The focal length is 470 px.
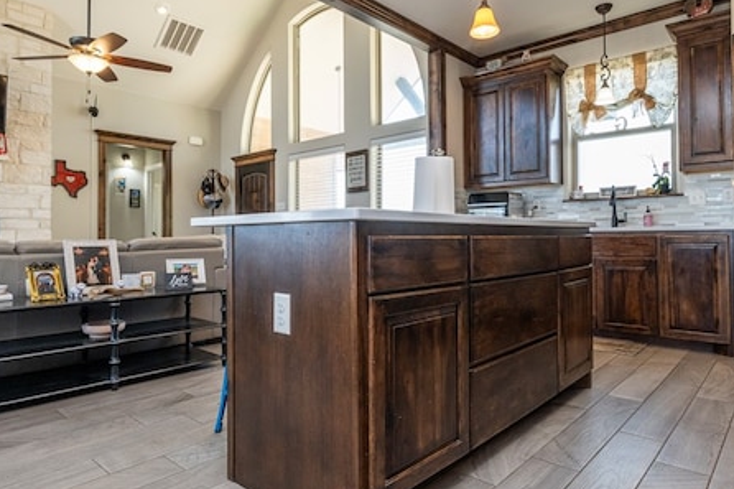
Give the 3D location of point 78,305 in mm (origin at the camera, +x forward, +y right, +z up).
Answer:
(2952, -1734, -363)

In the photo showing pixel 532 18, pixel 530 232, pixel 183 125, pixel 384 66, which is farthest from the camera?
pixel 183 125

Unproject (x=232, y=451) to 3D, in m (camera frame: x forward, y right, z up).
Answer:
(1.76, -0.48, -0.75)

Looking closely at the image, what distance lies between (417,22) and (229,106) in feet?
17.1

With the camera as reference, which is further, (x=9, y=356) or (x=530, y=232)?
(x=9, y=356)

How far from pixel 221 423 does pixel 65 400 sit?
3.56ft

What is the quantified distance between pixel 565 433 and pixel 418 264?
123cm

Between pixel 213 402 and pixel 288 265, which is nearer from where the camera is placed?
pixel 288 265

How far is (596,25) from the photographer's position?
4301 mm

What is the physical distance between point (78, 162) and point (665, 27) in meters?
7.52

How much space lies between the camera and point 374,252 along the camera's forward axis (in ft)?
4.38

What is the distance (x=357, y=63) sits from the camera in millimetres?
6404

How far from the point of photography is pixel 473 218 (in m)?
1.70

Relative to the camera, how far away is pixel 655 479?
1.69m

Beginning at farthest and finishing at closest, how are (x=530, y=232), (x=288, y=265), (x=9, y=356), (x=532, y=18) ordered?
(x=532, y=18), (x=9, y=356), (x=530, y=232), (x=288, y=265)

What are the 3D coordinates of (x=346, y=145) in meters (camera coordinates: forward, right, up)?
(6.59, -0.27, 1.39)

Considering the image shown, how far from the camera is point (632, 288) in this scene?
12.0 ft

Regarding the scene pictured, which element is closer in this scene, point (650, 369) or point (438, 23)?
point (650, 369)

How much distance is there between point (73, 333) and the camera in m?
3.03

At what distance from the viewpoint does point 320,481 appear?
1.43m

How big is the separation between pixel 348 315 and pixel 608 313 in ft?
10.6

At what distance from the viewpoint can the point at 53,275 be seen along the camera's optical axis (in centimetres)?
291

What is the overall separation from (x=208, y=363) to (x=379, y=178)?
11.9ft
